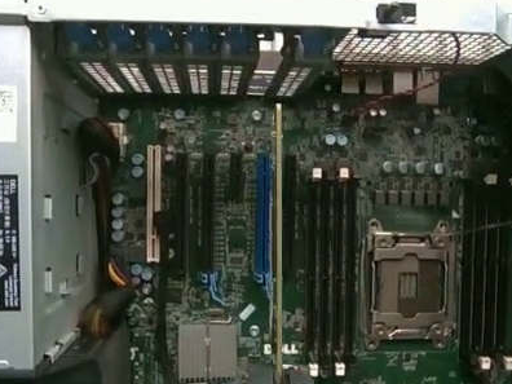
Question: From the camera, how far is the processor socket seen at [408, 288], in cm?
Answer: around 39.8 cm

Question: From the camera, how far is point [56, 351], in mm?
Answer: around 264 mm

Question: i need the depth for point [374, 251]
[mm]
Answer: around 394 mm

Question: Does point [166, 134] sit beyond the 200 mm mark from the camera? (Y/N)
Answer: Y

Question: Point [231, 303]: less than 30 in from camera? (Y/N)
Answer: Y

